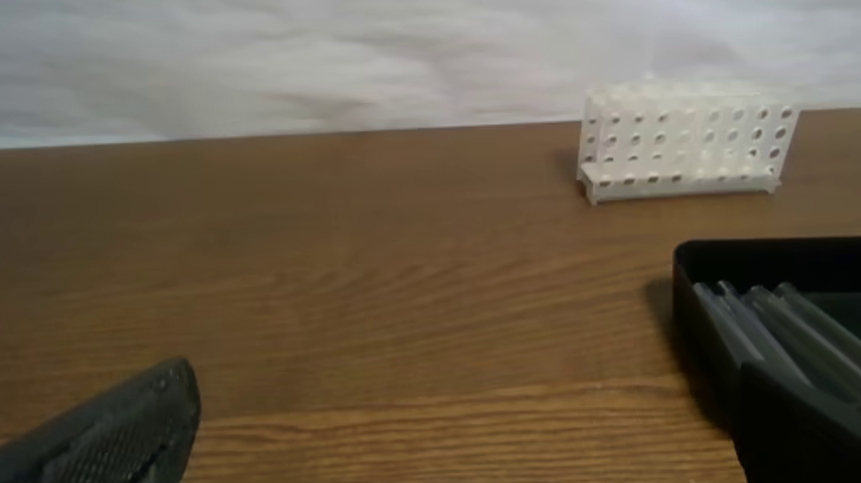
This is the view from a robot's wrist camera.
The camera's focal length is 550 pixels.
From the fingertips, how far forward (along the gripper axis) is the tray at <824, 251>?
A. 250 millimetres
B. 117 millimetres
A

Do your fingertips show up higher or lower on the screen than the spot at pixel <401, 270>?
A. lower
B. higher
A

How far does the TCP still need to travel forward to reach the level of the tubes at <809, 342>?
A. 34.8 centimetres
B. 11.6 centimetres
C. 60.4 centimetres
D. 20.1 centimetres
D

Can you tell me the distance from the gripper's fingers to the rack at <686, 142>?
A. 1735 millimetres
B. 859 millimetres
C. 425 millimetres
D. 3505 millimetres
C

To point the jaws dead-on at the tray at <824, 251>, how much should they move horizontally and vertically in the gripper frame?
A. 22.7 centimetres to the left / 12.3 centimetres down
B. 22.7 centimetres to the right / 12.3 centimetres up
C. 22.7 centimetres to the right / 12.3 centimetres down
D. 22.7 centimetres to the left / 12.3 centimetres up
C

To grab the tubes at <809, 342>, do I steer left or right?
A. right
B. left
A

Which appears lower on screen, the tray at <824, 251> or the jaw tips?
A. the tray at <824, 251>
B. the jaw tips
B

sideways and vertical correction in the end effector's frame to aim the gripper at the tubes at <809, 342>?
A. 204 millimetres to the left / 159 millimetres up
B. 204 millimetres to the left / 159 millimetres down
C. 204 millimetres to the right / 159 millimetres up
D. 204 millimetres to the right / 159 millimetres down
D

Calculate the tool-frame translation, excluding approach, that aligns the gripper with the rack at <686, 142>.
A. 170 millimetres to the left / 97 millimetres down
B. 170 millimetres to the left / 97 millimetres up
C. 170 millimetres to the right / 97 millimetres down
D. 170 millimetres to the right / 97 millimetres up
C

